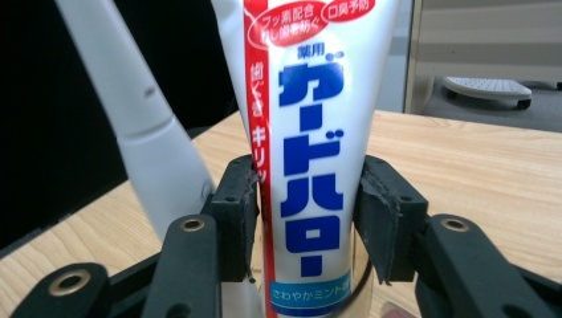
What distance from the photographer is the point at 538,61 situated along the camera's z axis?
3.122ft

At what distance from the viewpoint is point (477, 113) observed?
1.366 metres

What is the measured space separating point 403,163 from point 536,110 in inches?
57.80

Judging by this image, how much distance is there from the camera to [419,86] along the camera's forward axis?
1288 millimetres

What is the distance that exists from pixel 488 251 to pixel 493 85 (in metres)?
1.685

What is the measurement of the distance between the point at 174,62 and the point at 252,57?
50.28 inches

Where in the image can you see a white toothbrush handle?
[142, 125]

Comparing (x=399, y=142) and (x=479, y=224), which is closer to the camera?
(x=479, y=224)

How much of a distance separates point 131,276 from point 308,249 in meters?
0.049

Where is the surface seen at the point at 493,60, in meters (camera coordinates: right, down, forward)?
(0.757, -0.350, 1.014)

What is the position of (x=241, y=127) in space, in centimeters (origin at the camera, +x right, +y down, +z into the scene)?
(-5.5, -4.4, 41.4)

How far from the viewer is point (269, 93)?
8.3 cm

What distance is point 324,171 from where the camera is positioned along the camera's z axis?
0.277ft

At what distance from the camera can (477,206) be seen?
9.15 inches

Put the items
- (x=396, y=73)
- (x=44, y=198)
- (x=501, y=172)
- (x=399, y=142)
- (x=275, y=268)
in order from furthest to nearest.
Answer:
(x=396, y=73) → (x=44, y=198) → (x=399, y=142) → (x=501, y=172) → (x=275, y=268)

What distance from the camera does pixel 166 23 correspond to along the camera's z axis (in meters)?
1.137

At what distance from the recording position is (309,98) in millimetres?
81
